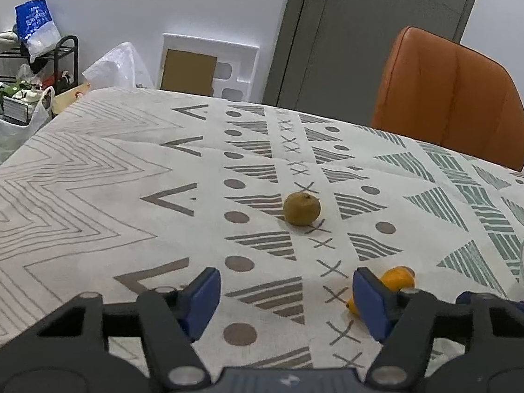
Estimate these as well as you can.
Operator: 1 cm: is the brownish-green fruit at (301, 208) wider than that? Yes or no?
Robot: yes
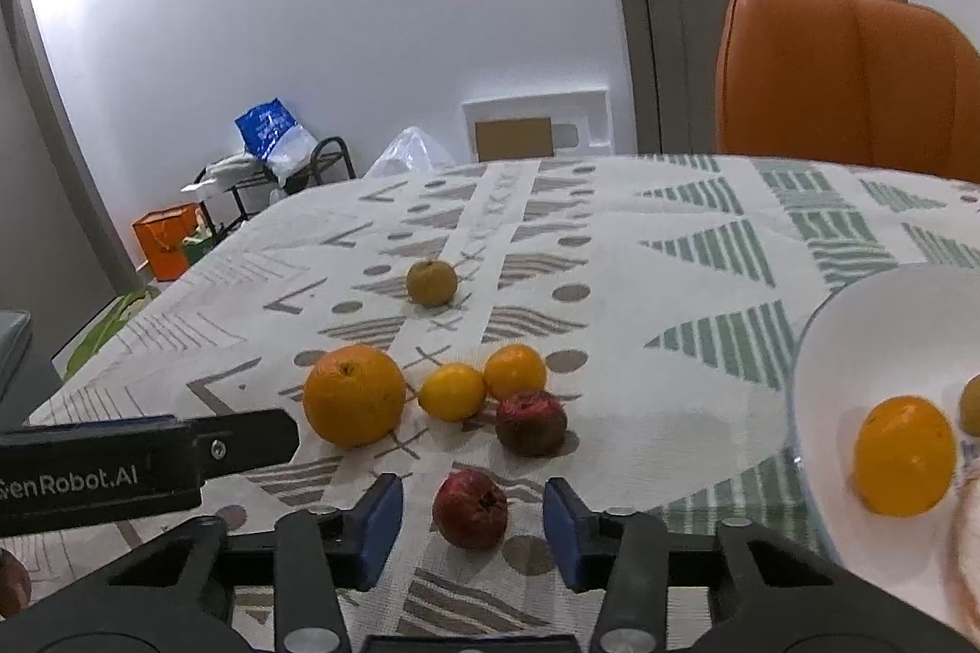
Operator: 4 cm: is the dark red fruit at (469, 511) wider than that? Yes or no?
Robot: no
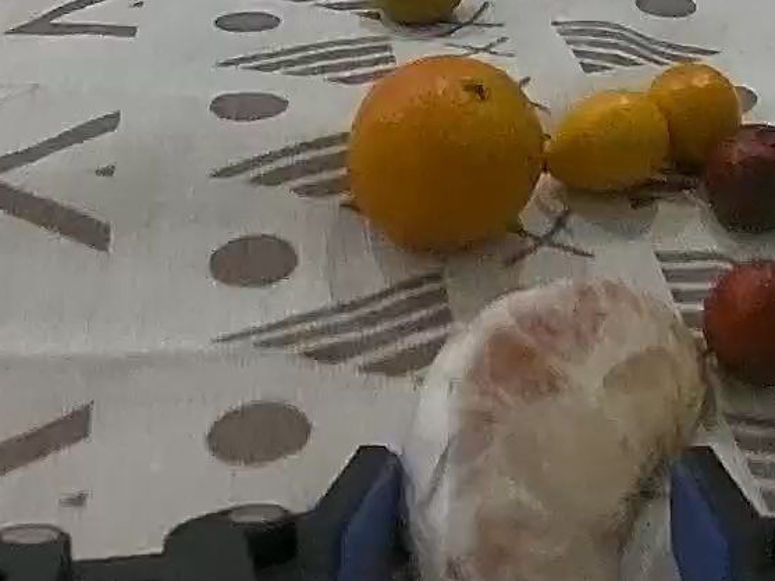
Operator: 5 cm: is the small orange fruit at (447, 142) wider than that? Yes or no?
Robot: no
